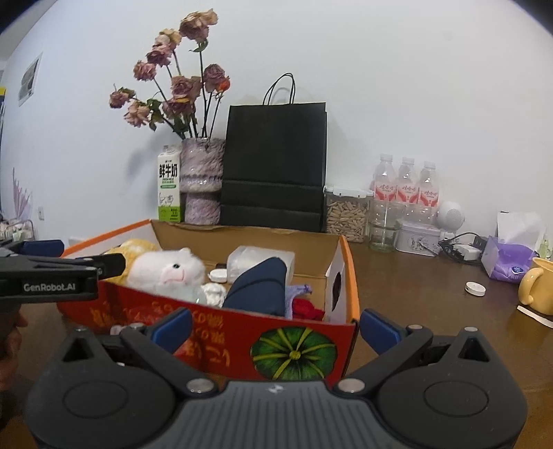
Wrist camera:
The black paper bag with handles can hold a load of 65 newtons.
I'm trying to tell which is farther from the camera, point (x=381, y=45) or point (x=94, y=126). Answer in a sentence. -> Between point (x=94, y=126) and point (x=381, y=45), the one that lies farther from the camera is point (x=94, y=126).
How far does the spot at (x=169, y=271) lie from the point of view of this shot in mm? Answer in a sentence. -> The spot at (x=169, y=271) is at a depth of 233 mm.
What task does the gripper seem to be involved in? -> It seems to be picking up or sorting soft items in a cardboard box.
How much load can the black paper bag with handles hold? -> 65 newtons
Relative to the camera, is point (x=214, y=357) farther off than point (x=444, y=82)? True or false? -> False.
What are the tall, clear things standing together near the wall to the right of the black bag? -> Plastic bottles
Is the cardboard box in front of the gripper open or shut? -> The box is open at the top.
